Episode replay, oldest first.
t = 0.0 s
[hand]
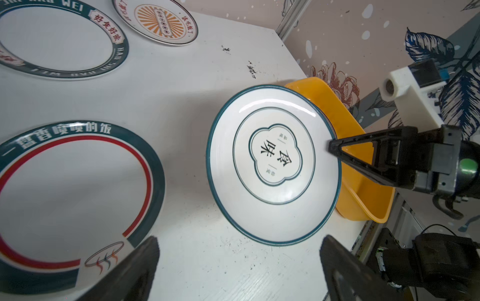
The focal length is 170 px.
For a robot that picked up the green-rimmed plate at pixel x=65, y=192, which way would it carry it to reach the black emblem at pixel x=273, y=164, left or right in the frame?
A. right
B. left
A

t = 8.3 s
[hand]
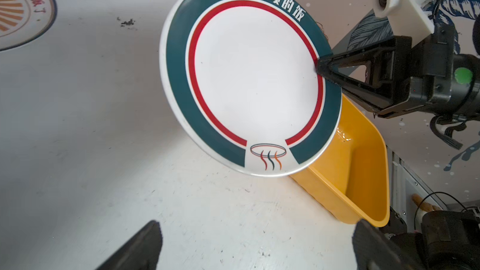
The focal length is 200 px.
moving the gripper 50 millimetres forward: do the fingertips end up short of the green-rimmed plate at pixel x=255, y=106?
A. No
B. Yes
B

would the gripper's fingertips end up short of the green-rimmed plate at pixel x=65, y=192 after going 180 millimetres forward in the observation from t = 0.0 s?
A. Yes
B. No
B

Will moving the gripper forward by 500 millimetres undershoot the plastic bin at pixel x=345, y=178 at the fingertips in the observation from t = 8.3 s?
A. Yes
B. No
B

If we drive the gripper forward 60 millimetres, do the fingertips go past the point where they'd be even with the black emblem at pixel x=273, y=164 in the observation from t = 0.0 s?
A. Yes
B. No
B

